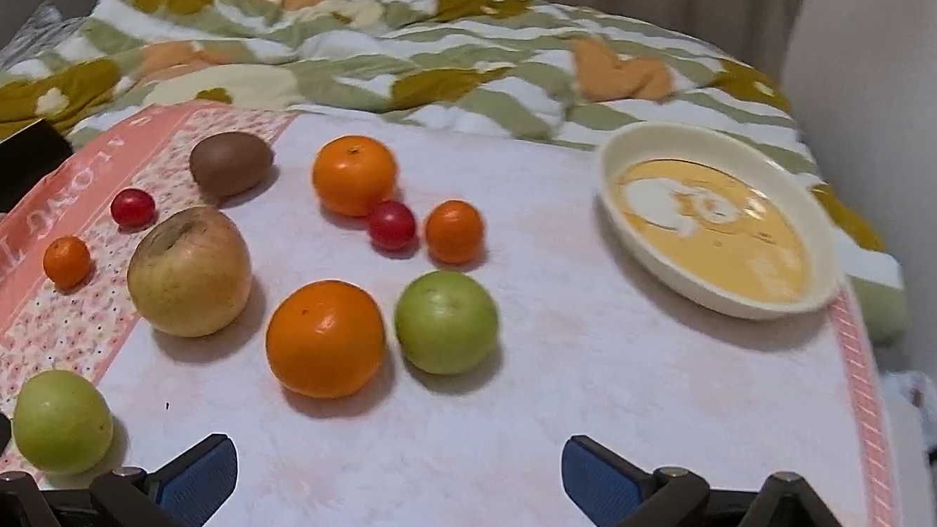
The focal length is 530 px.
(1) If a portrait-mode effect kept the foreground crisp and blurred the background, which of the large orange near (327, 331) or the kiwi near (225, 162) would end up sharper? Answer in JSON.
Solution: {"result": "the large orange"}
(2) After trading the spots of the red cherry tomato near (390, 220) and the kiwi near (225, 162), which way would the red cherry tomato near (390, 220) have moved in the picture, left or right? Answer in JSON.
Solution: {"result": "left"}
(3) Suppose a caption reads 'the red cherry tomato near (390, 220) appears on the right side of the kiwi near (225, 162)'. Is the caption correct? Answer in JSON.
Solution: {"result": "yes"}
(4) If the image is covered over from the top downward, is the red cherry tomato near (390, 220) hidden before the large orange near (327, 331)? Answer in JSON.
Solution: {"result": "yes"}
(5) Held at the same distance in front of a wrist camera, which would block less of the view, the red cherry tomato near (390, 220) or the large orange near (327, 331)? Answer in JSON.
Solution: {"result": "the red cherry tomato"}
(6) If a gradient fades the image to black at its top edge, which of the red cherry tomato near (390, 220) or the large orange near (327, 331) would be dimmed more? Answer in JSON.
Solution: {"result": "the red cherry tomato"}
